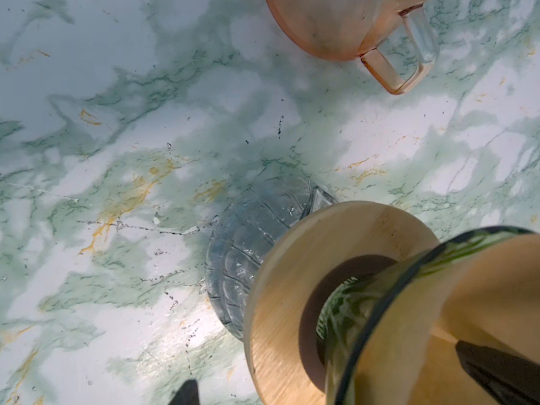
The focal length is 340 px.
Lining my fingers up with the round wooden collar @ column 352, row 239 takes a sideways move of 0.033 metres right.
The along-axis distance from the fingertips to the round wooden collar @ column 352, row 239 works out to 0.057 metres.
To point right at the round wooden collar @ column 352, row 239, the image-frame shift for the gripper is up.
